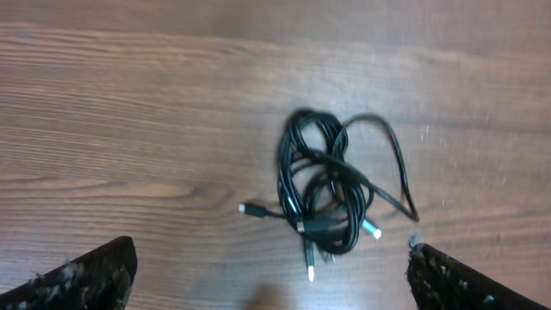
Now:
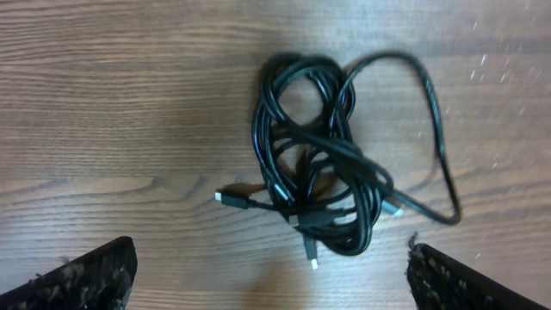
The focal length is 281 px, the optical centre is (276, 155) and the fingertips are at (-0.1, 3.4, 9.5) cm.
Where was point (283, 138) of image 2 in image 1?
[299, 160]
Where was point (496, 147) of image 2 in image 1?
[442, 188]
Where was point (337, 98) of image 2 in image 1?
[336, 139]
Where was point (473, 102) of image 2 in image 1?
[424, 155]
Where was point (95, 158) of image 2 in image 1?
[152, 167]
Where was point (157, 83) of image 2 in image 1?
[214, 119]
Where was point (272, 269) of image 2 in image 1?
[273, 280]
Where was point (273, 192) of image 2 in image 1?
[285, 204]
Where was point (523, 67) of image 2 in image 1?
[452, 136]
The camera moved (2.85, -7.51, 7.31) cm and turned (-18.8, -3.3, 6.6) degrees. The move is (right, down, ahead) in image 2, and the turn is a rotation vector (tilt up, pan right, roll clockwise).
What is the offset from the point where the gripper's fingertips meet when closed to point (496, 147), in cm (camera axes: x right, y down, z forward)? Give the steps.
Match in image 1: (442, 188)
Lens distortion: small
Corrected for the turn = (442, 188) rotated by (18.8, 3.3, -6.6) degrees = (467, 73)
Shift in y = 73 - 147 = -74 px
Pixels from centre = 73 - 155 = -82 px
Depth = (focal length × move down - pixels from centre × move ahead) / shift = (281 × (-7.51) - (-82) × 7.31) / (-74) = (-2110.31 - (-599.42)) / (-74) = -1510.89 / (-74) = 20.4 cm
Right of the camera ≈ 16.2 cm
Down from the camera ≈ -0.6 cm
Offset = (right, down, depth) - fingertips = (16.2, -0.6, 20.4) - (-0.1, 3.4, 9.5) = (16.3, -4.0, 10.9) cm
Would closing now pinch that exact spot? no
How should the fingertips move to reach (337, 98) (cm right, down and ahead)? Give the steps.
Match in image 1: (336, 139)
Lens distortion: small
Corrected for the turn = (336, 139) rotated by (18.8, 3.3, -6.6) degrees = (351, 32)
Shift in y = 32 - 98 = -66 px
Pixels from centre = 32 - 155 = -123 px
Depth = (focal length × move down - pixels from centre × move ahead) / shift = (281 × (-7.51) - (-123) × 7.31) / (-66) = (-2110.31 - (-899.13)) / (-66) = -1211.18 / (-66) = 18.4 cm
Right of the camera = (x - centre x) × depth / focal length = (337 - 276) × 18.4 / 281 = 4.0 cm
Down from the camera = (y - centre y) × depth / focal length = (98 - 155) × 18.4 / 281 = -3.7 cm
Offset = (right, down, depth) - fingertips = (4.0, -3.7, 18.4) - (-0.1, 3.4, 9.5) = (4.1, -7.1, 8.9) cm
Would closing now pinch that exact spot? no
